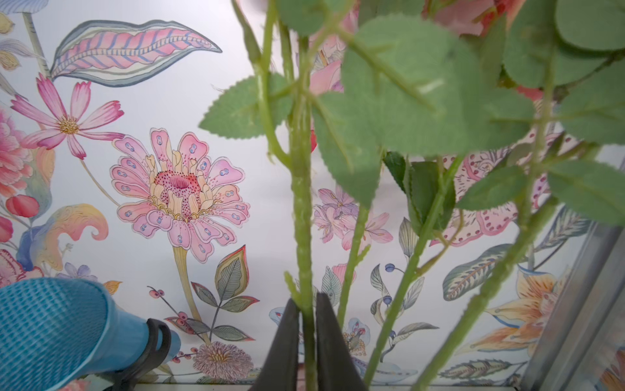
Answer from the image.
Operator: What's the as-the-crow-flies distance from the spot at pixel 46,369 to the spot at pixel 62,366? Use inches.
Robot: 0.2
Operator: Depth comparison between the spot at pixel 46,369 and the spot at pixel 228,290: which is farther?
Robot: spot at pixel 228,290
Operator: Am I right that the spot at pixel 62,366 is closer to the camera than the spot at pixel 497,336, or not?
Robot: yes
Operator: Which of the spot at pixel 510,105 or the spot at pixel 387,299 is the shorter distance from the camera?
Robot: spot at pixel 510,105
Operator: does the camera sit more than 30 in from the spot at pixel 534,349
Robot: no
